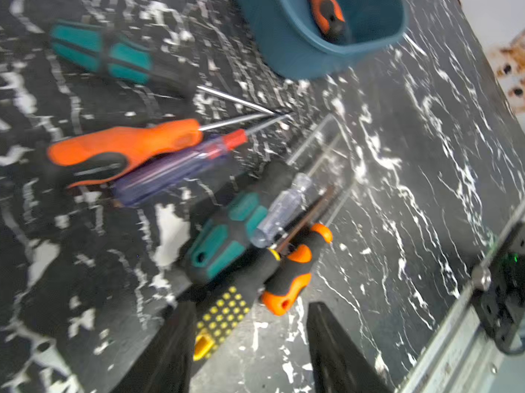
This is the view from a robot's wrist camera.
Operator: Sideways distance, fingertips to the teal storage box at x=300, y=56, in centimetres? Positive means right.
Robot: 4.0
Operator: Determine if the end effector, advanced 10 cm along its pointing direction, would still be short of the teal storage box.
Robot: yes
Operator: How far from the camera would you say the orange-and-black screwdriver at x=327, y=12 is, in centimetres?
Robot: 27.5
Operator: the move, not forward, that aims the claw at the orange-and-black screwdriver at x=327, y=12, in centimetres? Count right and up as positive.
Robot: 8.1, 11.5
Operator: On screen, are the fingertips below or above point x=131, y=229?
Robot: below
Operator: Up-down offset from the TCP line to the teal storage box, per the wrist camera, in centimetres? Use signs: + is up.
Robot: 7.7
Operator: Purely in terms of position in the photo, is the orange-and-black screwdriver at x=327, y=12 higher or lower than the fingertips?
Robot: higher
